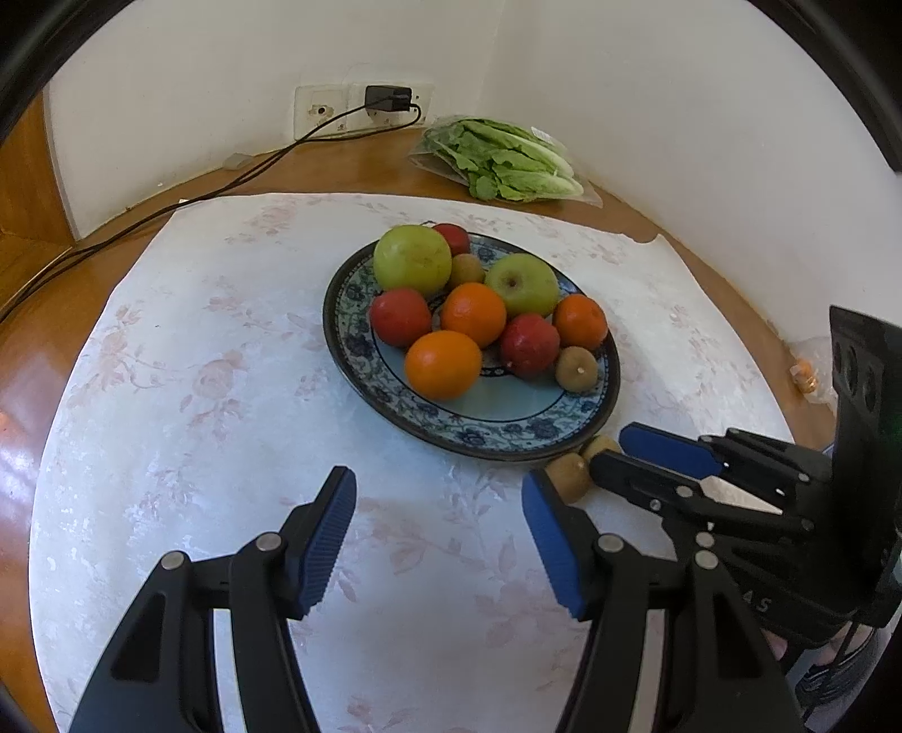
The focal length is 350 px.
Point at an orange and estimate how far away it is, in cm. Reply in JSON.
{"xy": [443, 365], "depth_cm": 14.6}
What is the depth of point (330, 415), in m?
0.155
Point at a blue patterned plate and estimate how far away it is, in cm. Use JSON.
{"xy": [508, 418], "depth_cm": 16.8}
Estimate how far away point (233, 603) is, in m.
0.051
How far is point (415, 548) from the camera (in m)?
0.129
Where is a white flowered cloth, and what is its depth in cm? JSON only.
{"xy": [208, 410], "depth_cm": 14.1}
